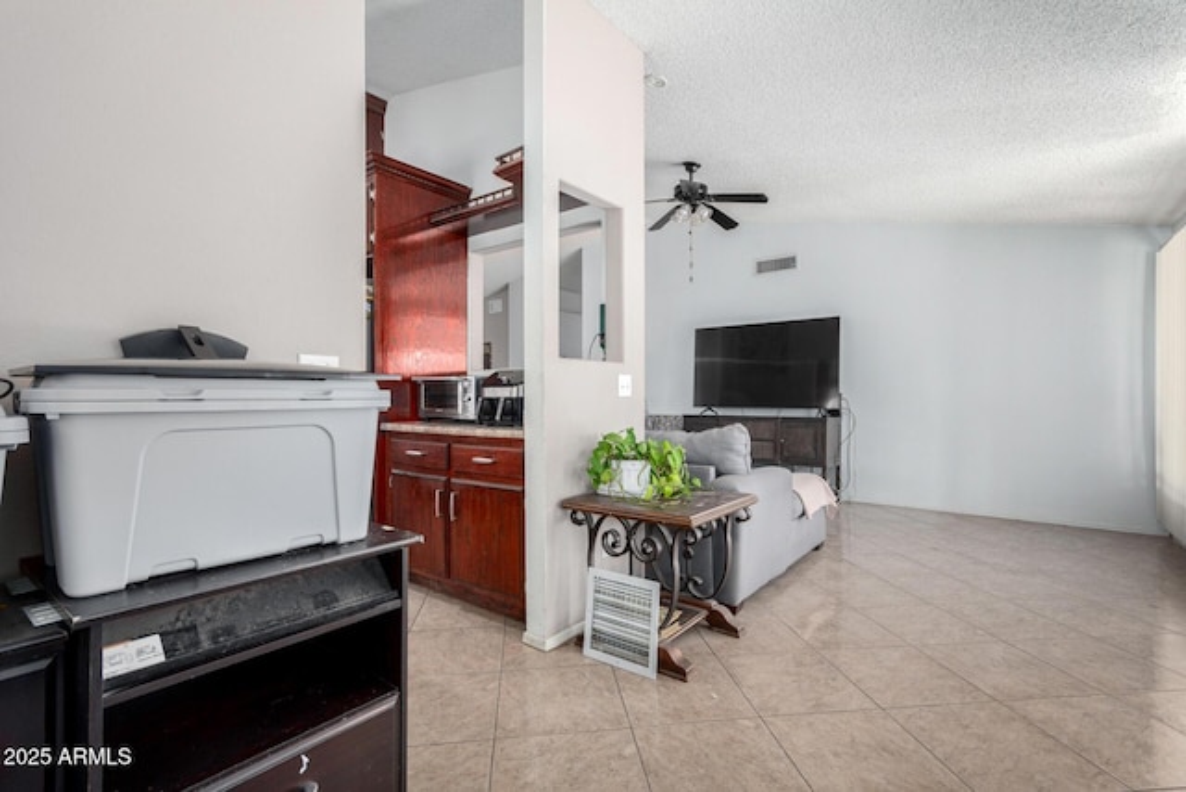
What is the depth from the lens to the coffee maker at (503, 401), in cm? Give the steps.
Edge pixels: (500, 370), (500, 425)
Actual span across the view ~ 28.4 cm
Span in the image = 425 - 370 = 55 px
Focal length ~ 600 px
Distance from the camera = focal length * actual span / span in the image = 600 * 28.4 / 55 = 309.8 cm
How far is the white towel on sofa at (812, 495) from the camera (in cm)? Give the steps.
Edge pixels: (795, 472), (813, 516)
Actual span across the view ~ 28.8 cm
Span in the image = sqrt((813 - 795)**2 + (516 - 472)**2) = 48 px
Distance from the camera = focal length * actual span / span in the image = 600 * 28.8 / 48 = 360.0 cm
